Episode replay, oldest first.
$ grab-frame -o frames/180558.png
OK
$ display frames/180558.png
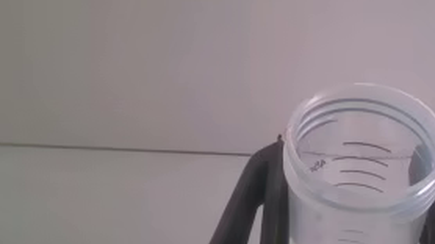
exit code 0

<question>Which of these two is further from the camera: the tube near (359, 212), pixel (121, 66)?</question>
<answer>pixel (121, 66)</answer>
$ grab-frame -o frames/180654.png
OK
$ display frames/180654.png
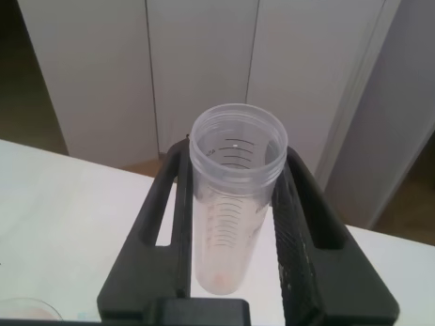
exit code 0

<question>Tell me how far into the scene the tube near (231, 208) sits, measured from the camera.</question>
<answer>about 11cm</answer>
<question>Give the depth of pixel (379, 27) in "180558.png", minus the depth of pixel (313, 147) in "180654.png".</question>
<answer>19cm</answer>
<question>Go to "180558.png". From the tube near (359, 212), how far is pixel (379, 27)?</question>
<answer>about 109cm</answer>
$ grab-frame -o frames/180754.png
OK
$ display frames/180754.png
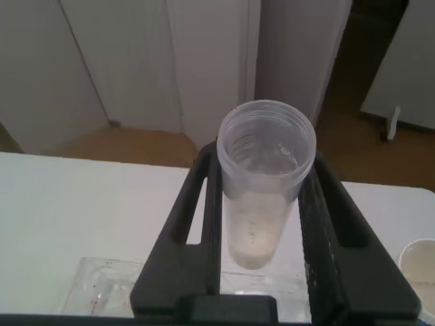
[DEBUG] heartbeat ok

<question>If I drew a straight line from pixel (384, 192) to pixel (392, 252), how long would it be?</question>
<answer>about 9cm</answer>
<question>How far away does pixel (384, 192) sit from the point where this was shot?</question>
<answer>about 41cm</answer>
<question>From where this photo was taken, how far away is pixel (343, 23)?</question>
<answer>about 85cm</answer>
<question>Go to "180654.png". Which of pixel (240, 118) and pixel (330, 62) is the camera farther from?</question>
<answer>pixel (330, 62)</answer>
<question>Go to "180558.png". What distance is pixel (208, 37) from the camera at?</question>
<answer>about 117cm</answer>
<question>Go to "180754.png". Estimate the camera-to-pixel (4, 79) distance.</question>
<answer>about 118cm</answer>
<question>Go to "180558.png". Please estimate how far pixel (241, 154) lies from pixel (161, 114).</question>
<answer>about 21cm</answer>
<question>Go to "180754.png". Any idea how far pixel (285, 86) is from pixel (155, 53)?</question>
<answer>about 53cm</answer>
